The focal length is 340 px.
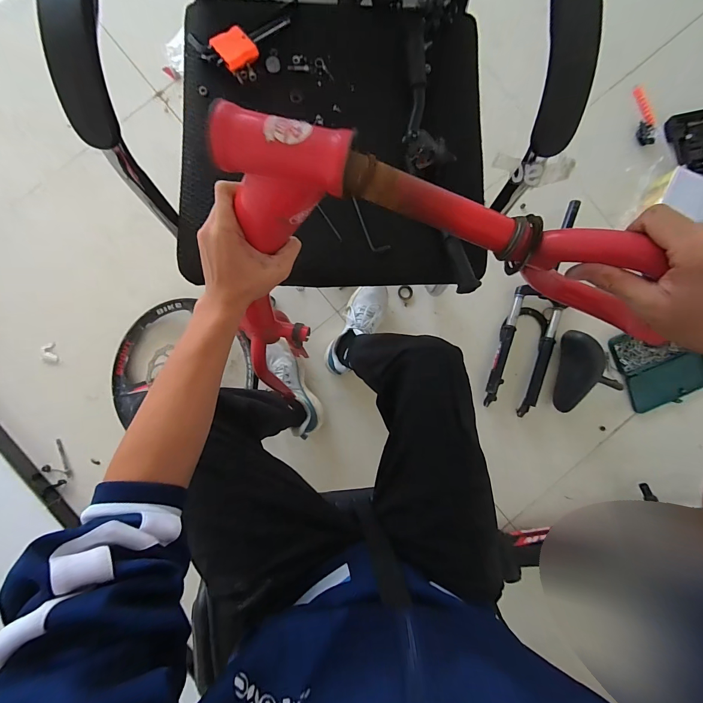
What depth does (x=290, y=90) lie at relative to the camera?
1.693 feet

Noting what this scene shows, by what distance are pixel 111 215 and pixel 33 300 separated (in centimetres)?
33.4

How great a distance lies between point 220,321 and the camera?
0.348 metres

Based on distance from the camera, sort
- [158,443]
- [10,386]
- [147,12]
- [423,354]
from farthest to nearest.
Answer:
1. [147,12]
2. [10,386]
3. [423,354]
4. [158,443]

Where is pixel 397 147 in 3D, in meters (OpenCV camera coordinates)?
(0.069, -0.308, 0.506)

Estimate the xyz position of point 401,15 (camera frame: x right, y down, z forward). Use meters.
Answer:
(0.076, -0.513, 0.513)

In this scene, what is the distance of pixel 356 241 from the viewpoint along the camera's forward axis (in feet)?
1.688

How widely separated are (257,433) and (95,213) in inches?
31.66

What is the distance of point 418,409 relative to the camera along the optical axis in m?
0.477

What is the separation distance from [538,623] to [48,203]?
166.0 centimetres

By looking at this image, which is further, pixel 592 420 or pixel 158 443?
pixel 592 420

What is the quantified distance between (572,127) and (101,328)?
3.738 feet

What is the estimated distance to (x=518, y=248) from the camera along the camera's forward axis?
269 mm

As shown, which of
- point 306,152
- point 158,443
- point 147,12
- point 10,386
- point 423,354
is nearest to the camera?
point 306,152

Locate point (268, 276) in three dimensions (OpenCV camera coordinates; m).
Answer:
(-0.090, -0.081, 0.363)

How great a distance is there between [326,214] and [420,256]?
0.504ft

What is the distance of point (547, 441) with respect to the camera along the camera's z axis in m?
0.980

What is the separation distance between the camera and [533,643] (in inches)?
30.99

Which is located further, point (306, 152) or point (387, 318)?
point (387, 318)

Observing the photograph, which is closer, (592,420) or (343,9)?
(343,9)

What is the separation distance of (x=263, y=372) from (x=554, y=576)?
82.9 centimetres

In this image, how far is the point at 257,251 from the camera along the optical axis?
35.0 centimetres

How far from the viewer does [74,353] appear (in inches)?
37.76
